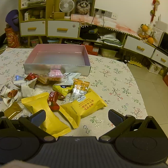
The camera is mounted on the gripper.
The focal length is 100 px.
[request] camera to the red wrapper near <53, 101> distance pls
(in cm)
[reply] about 23.1 centimeters
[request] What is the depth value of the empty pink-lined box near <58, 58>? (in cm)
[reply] about 43.6 centimeters
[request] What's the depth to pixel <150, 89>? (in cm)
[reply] about 96.0 centimeters
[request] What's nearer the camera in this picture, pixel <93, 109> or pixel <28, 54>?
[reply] pixel <93, 109>
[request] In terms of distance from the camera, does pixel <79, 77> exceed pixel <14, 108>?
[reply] yep
